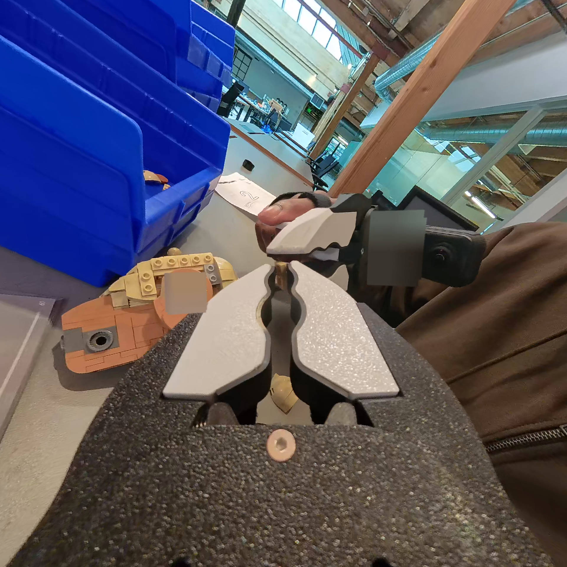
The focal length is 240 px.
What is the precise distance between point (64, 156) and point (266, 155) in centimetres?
169.0

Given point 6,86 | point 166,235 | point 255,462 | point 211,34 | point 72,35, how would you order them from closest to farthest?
1. point 255,462
2. point 6,86
3. point 166,235
4. point 72,35
5. point 211,34

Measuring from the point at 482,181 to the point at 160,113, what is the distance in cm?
503.4

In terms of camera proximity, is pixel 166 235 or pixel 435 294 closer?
pixel 166 235

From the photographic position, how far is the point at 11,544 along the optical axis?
91mm

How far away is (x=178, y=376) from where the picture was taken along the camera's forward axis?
0.222 ft

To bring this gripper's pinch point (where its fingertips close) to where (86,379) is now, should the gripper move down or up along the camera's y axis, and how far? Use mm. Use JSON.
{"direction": "down", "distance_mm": 66}

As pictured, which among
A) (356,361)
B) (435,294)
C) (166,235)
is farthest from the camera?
(435,294)

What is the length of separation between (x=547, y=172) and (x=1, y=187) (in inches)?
206.83

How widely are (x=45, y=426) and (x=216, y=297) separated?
0.113m

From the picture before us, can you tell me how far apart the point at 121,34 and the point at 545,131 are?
3.990 meters

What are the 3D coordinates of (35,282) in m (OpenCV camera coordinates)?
(-0.169, -0.001, 0.162)

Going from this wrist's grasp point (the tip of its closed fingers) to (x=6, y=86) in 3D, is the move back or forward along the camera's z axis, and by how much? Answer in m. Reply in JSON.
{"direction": "back", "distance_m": 0.037}

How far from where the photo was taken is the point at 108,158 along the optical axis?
4.84 inches

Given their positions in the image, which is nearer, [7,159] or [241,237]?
[7,159]

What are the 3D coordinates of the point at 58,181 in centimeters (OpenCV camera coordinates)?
(-12.5, -5.7, 13.2)

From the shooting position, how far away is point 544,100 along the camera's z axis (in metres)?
2.154

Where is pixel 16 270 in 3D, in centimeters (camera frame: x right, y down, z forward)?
(-18.0, -0.9, 16.0)

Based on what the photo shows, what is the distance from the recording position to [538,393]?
211 millimetres

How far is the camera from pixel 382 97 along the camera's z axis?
4.973m

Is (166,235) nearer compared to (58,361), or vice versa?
(58,361)

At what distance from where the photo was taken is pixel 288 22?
4978 mm

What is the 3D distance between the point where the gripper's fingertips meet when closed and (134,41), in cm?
32.2

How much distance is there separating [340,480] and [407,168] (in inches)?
188.73

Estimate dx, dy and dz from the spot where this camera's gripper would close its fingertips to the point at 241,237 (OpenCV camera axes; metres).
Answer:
(-0.067, -0.065, 0.238)

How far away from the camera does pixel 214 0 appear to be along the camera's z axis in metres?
4.638

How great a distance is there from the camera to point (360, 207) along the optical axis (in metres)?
0.192
